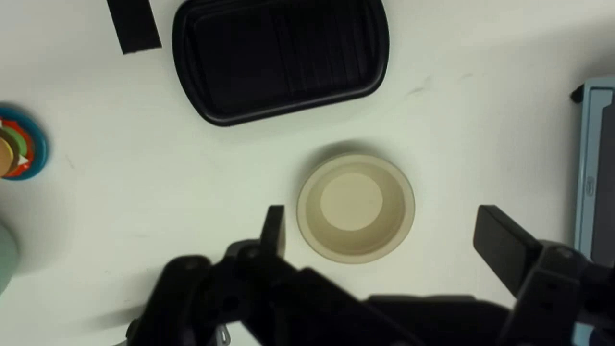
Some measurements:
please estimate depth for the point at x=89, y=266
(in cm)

51.0 cm

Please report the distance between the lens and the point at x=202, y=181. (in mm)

484 mm

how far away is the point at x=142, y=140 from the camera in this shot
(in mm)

468 mm

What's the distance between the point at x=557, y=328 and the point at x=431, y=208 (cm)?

45.0 cm

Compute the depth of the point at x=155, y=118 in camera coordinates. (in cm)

46.2 cm

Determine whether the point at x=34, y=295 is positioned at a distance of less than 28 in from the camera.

yes

